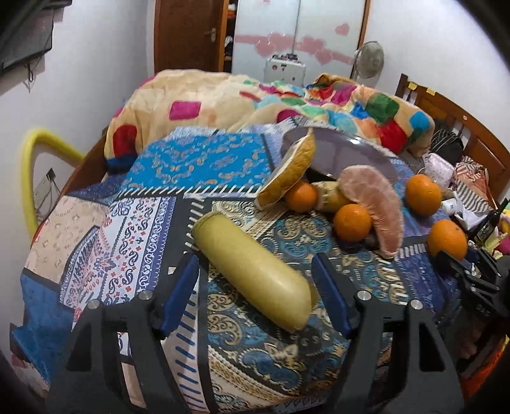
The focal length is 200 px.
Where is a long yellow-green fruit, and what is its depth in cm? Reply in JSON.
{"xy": [252, 270], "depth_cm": 11.7}
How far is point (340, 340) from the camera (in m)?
0.104
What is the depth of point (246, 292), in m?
0.115
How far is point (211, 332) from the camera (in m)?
0.109
